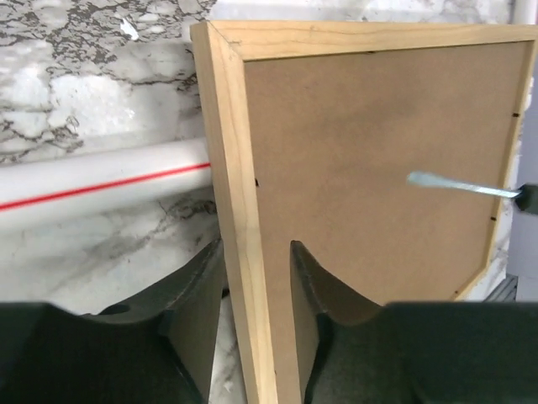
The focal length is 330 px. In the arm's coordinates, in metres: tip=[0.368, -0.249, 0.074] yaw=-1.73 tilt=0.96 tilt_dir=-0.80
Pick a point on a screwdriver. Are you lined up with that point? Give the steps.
Screwdriver: pixel (524, 197)
Going straight down, the gripper lands at: (232, 239)
Offset right in the picture ≈ 0.086 m
Offset up in the picture ≈ 0.023 m
Picture right, in the arm's axes = (cos(yaw), sin(yaw)) = (cos(-1.73), sin(-1.73)) = (-0.159, -0.987)
Picture up, in the arm's axes = (-sin(yaw), cos(yaw)) = (0.987, -0.159)
Move = offset right · picture right + offset up · picture up = 0.086 · (-0.159, -0.987) + 0.023 · (0.987, -0.159) = (0.009, -0.089) m
Goal = tip + move = (0.368, -0.249) + (0.009, -0.089) = (0.377, -0.338) m
Length of the move = √(0.009² + (-0.089)²) = 0.089 m
Lined up (within 0.02 m)? 0.089 ≥ 0.02, so no
